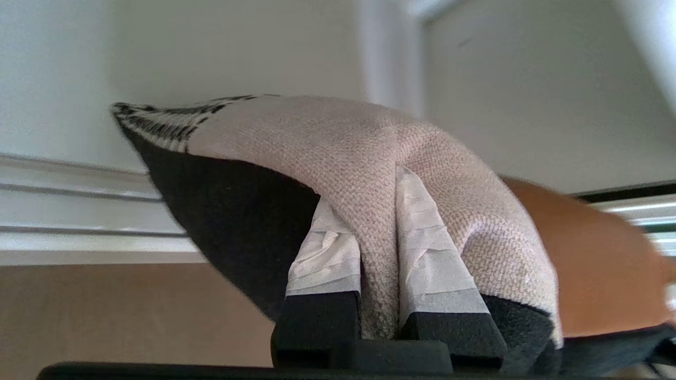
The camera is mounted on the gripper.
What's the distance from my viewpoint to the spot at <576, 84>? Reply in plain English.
The camera sees the spot at <576, 84> at a depth of 0.542 m.

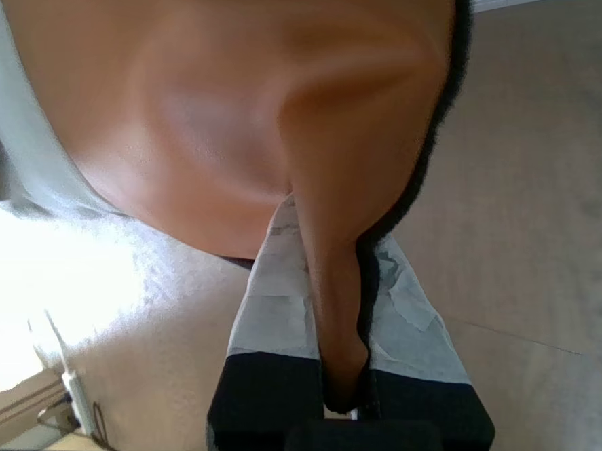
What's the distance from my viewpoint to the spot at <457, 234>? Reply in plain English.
The camera sees the spot at <457, 234> at a depth of 0.319 m.

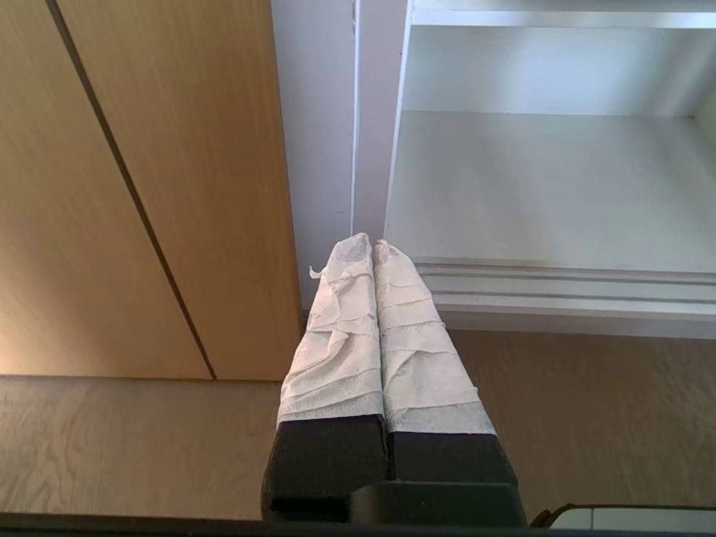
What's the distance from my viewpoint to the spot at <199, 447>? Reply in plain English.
The camera sees the spot at <199, 447> at a depth of 0.746 m.

